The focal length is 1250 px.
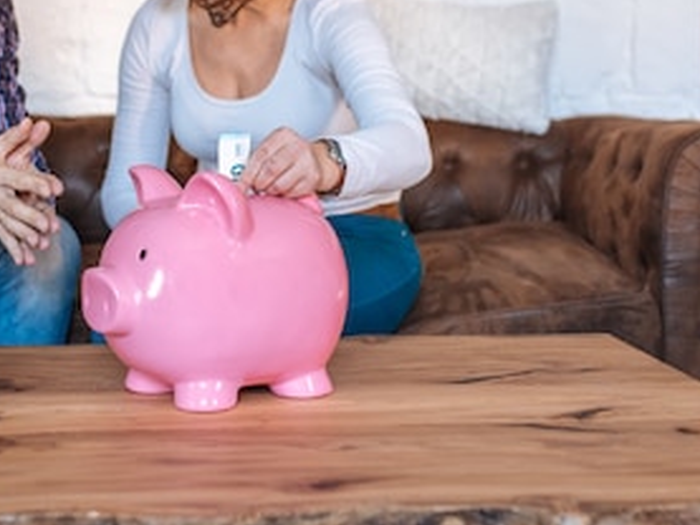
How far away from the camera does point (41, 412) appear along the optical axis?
127 centimetres

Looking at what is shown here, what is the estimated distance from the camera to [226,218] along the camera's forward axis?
128cm

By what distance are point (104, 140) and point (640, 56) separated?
1.52m

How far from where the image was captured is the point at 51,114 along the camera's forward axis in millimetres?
3259

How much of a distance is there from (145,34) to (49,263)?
449 mm

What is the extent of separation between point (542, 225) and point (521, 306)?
2.05 feet

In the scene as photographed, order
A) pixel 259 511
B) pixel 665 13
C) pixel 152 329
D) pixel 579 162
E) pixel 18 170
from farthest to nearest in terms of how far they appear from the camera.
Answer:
1. pixel 665 13
2. pixel 579 162
3. pixel 18 170
4. pixel 152 329
5. pixel 259 511

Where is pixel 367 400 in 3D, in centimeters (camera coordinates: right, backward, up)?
(2, -135, -15)

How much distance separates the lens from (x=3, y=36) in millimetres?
2288

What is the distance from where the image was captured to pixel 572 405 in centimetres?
133

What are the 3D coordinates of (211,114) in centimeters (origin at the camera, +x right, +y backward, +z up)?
(-24, -212, 25)

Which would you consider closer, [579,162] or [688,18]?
[579,162]

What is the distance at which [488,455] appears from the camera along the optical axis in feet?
3.74

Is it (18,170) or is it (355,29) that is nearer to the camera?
(18,170)

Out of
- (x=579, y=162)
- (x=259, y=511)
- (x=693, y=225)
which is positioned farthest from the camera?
(x=579, y=162)

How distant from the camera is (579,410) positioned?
132 centimetres

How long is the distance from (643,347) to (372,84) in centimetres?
79

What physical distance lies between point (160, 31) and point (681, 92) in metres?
1.82

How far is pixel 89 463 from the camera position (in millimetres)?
1098

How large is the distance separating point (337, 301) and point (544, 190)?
5.79 ft

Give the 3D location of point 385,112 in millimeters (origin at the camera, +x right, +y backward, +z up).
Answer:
(53, -1905, 229)

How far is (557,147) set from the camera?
10.1 feet
